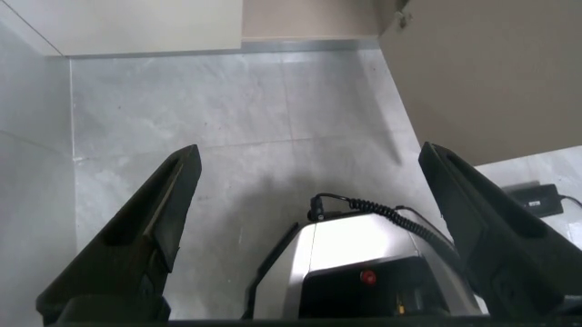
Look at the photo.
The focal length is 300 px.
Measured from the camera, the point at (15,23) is 0.553 metres away.
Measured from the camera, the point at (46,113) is 0.665 metres away.
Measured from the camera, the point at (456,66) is 0.606 metres away.
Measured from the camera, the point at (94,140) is 0.767 metres away.
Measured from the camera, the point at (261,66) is 0.879 metres away.
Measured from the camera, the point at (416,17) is 0.667 metres away.
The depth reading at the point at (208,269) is 0.761 metres.
